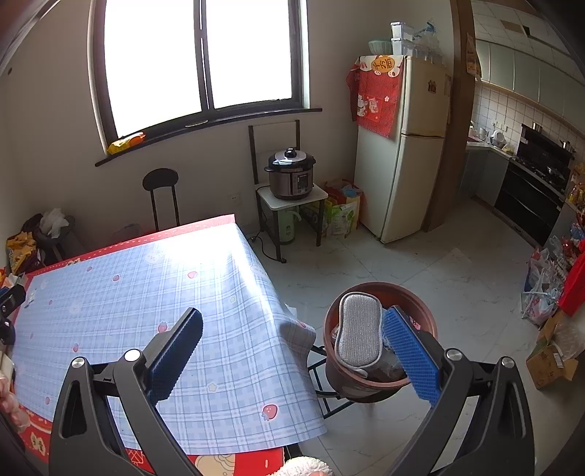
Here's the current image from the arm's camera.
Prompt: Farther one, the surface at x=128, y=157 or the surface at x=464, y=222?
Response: The more distant is the surface at x=464, y=222.

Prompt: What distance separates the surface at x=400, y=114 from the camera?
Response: Its depth is about 105.4 cm.

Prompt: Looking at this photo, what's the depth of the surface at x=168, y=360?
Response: That's 7.2 cm.

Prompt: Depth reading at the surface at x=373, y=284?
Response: 50.5 cm.

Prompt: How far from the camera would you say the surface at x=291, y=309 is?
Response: 126.5 cm from the camera.

